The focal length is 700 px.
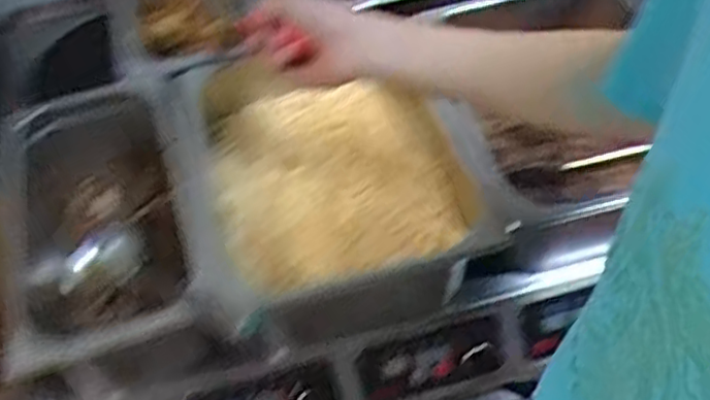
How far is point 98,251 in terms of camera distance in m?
0.792

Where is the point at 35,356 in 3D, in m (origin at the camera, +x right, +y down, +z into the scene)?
(-0.264, 0.129, 0.575)

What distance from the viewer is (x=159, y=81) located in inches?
35.00

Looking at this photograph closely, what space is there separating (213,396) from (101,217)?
11.44 inches

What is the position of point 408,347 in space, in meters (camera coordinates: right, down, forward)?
(0.056, 0.157, 0.737)

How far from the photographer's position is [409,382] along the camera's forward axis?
0.749 meters

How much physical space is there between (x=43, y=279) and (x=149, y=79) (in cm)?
27.2

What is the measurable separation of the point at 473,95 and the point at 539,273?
0.732 feet

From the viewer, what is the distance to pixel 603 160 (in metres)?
0.743

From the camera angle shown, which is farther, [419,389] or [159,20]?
[159,20]

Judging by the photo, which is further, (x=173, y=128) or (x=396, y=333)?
(x=173, y=128)

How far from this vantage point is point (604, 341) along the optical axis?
390 millimetres

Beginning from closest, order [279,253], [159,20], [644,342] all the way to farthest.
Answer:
[644,342], [279,253], [159,20]

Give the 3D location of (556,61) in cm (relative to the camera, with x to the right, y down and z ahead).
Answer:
(24.3, -16.7, 83.8)

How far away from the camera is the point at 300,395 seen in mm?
717

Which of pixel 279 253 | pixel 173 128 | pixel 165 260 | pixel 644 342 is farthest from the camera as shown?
pixel 173 128

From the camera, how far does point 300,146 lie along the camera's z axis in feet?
2.547

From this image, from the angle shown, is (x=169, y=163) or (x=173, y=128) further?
(x=173, y=128)

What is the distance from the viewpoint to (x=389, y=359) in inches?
29.02

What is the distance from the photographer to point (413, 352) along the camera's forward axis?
0.739 meters

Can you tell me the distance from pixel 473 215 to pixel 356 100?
0.207 metres

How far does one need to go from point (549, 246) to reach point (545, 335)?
102mm

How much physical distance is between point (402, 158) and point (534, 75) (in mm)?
204
